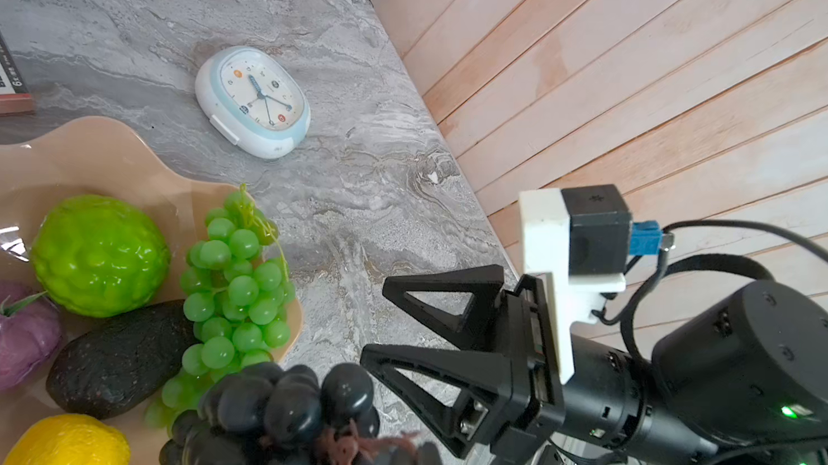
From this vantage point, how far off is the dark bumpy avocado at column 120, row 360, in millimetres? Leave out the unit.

226

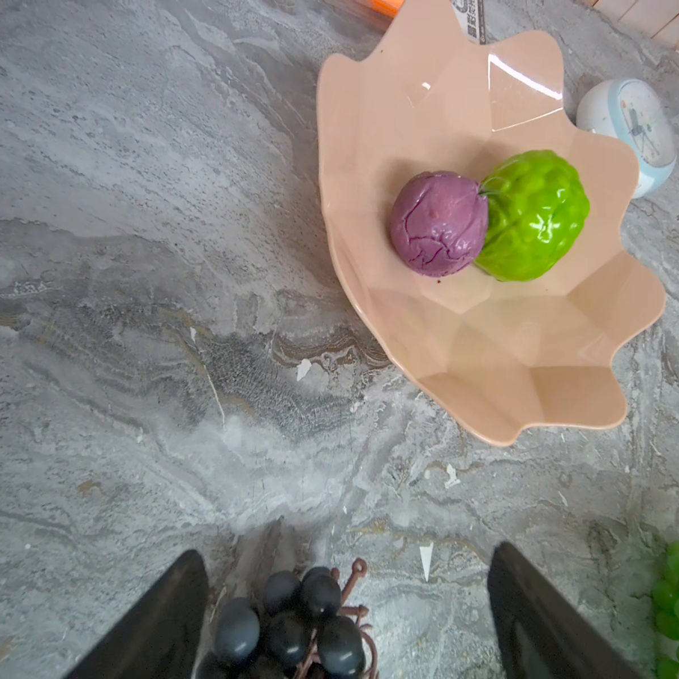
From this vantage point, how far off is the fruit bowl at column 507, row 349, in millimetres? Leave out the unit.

260

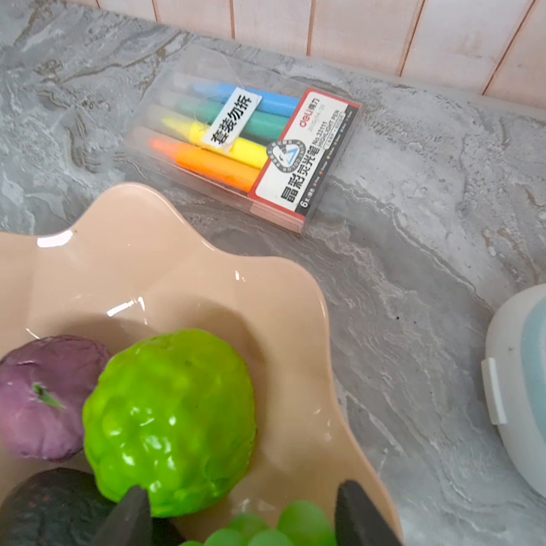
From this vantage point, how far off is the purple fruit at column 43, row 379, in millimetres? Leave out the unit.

174

